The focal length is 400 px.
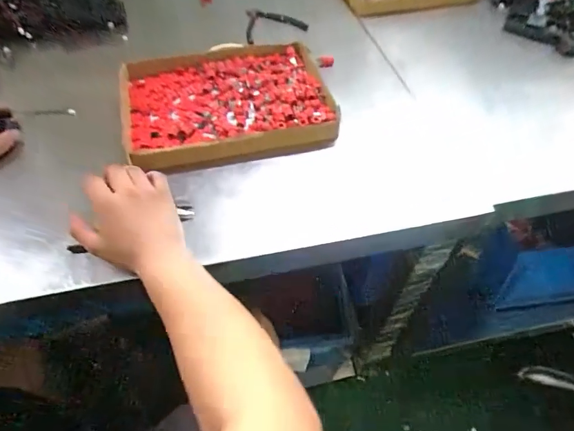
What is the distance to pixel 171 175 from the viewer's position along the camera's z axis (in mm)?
552

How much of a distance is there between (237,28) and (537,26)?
63.7cm

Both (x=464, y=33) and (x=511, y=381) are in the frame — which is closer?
(x=464, y=33)

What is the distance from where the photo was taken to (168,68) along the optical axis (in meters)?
0.73

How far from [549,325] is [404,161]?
576mm

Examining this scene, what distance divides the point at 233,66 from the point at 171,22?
492 millimetres

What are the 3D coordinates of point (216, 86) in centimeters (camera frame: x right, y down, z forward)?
(-11.9, -21.8, 68.0)

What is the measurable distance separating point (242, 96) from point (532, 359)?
1.00 meters

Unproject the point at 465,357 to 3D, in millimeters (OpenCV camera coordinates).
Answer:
(501, 398, 1126)

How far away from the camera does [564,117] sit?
0.92 metres

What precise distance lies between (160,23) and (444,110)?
0.77m

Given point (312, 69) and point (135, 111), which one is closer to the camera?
point (135, 111)

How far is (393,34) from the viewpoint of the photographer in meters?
0.91

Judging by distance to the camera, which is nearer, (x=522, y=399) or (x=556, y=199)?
(x=556, y=199)

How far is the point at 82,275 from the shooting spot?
18.34 inches

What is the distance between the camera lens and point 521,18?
0.81 m

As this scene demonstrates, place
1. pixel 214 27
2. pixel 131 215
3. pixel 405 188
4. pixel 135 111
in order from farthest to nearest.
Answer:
pixel 405 188 → pixel 214 27 → pixel 135 111 → pixel 131 215

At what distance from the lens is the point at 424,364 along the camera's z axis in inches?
43.48

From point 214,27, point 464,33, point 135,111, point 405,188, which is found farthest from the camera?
point 405,188

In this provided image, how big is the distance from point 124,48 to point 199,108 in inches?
12.60

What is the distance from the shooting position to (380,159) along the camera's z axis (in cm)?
108.1

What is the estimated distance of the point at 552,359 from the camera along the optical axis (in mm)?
1043

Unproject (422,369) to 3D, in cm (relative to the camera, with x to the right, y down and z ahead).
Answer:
(37.0, 42.1, 110.2)
